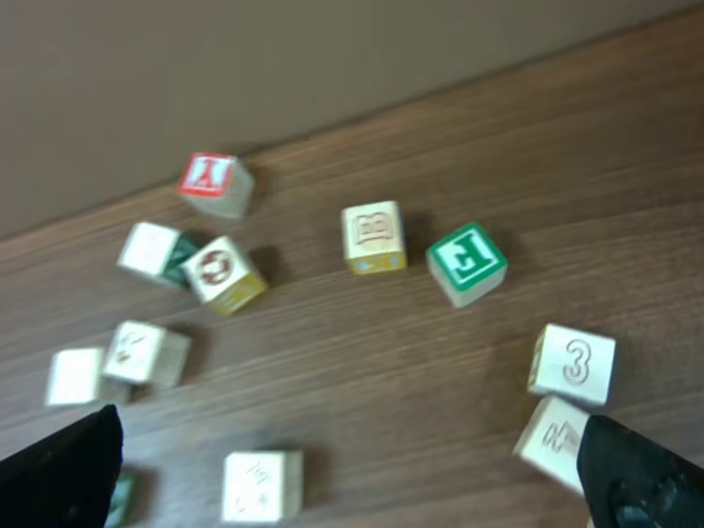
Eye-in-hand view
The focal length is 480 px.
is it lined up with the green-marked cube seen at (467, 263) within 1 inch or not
No.
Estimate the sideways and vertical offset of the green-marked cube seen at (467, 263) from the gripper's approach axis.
Right by 59 millimetres, down by 31 millimetres.
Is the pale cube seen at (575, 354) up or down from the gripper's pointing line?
Down.
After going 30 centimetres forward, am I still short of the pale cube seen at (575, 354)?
No.
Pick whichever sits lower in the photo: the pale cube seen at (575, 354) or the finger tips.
The finger tips.
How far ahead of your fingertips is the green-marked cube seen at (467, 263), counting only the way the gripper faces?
152 millimetres.
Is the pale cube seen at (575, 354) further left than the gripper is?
No.
